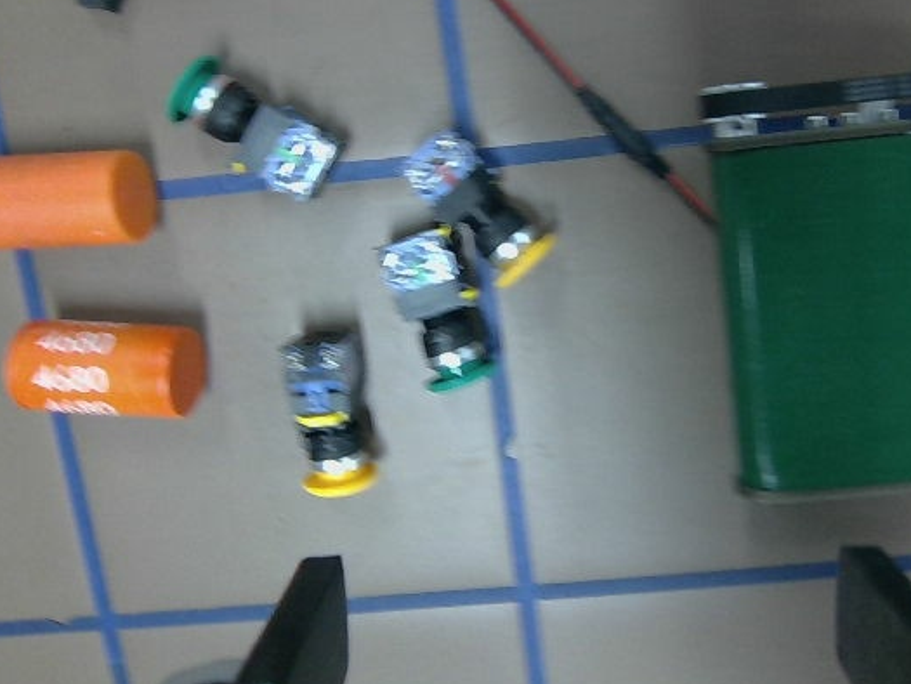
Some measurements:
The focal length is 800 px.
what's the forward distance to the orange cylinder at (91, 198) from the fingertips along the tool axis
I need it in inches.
8.3

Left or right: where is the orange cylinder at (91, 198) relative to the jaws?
left

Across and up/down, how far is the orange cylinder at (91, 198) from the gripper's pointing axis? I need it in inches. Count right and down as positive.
(-8.2, -2.8)

